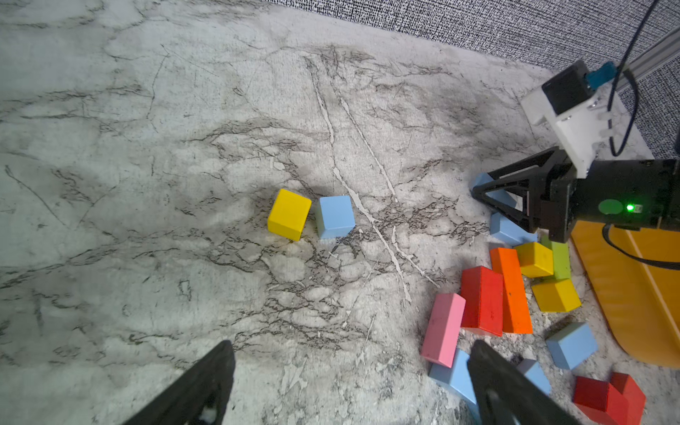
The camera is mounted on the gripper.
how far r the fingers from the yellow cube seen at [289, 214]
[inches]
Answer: 4.9 in.
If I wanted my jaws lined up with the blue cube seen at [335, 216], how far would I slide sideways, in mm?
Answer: Left: 11 mm.
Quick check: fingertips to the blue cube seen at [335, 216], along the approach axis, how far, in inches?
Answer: 4.9 in.
